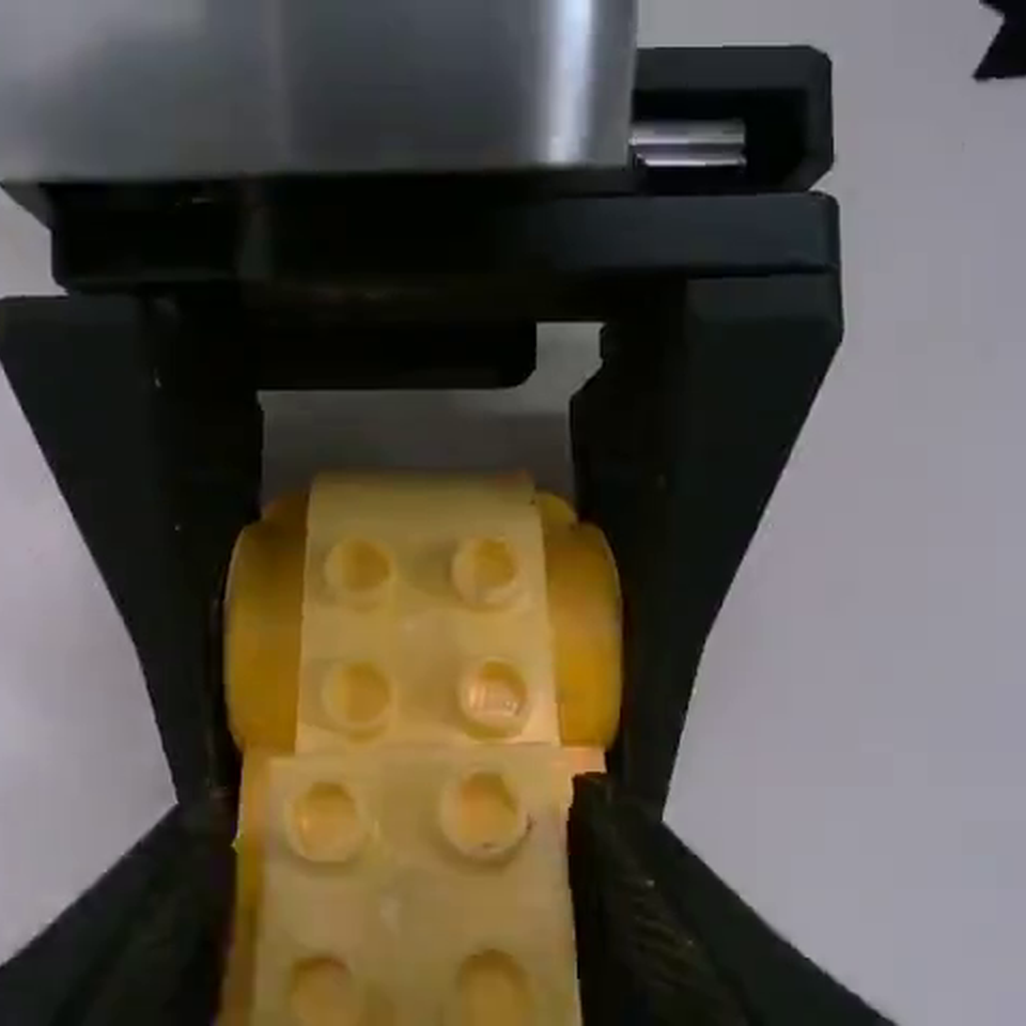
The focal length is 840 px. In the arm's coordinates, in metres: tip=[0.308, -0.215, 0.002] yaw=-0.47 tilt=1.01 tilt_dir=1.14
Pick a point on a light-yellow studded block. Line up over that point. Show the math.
Light-yellow studded block: at (415, 896)
Spot straight below the gripper: (402, 823)
Offset right in the image ≈ 0.002 m
Offset up in the image ≈ -0.009 m
Image right, in the arm's axes = (cos(yaw), sin(yaw)) = (cos(-0.47), sin(-0.47)) = (0.892, -0.453)
Image up, in the arm's axes = (-sin(yaw), cos(yaw)) = (0.453, 0.892)
Move = offset right × image right + offset up × image up = 0.002 × (0.892, -0.453) + (-0.009) × (0.453, 0.892) = (-0.002, -0.009) m
New position = tip + move = (0.308, -0.215) + (-0.002, -0.009) = (0.306, -0.224) m
Length of the move = √((-0.002)² + (-0.009)²) = 0.009 m
Lined up already (within 0.02 m)? 0.009 < 0.02, so yes
